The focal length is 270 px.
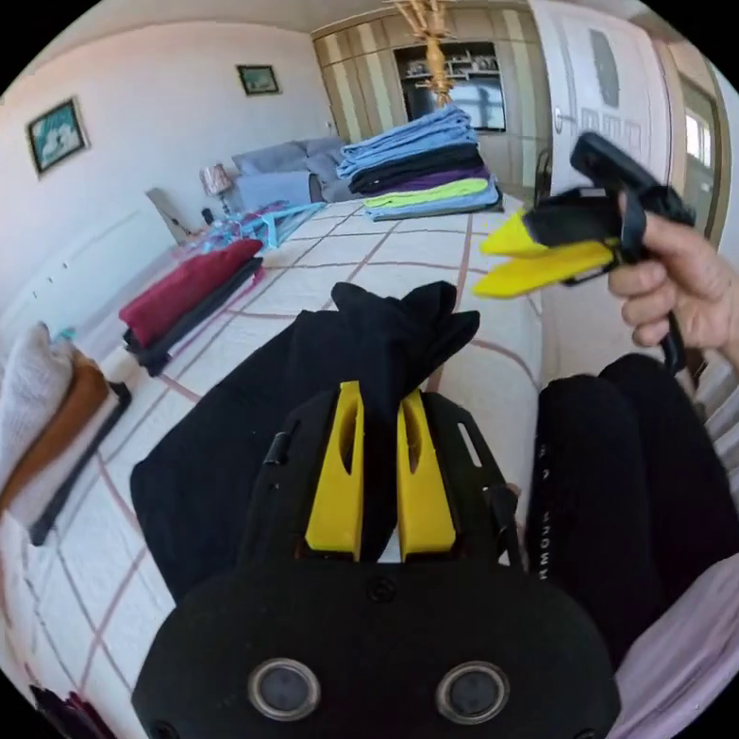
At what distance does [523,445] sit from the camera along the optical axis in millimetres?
278

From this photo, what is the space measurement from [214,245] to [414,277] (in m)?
0.91

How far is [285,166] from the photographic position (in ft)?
7.94

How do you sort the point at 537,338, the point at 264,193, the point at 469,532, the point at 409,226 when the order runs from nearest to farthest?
the point at 469,532, the point at 537,338, the point at 409,226, the point at 264,193

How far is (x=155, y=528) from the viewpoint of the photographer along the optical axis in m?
0.19

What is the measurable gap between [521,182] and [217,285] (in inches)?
164.52

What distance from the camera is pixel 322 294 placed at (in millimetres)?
518

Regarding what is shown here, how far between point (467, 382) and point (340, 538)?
11.16 inches

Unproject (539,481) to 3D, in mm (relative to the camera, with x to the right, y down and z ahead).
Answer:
(238, 153, 303)

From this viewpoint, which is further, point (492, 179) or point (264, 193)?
point (264, 193)

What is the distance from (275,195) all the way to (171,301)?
7.204 ft

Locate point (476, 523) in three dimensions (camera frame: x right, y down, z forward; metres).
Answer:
(0.030, 0.042, 0.062)

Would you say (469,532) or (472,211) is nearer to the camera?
(469,532)

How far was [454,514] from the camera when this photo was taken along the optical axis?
0.07 m

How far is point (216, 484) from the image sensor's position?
21.8cm

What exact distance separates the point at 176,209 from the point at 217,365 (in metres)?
2.59

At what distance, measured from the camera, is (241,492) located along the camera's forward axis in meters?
0.21

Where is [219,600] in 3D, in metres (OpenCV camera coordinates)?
(-0.033, 0.050, 0.038)

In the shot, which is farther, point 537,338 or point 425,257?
point 425,257

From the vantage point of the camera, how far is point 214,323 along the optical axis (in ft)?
1.81

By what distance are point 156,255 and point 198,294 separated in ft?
6.74

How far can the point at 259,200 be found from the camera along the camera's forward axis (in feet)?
6.98

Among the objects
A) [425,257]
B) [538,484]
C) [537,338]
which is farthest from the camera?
[425,257]
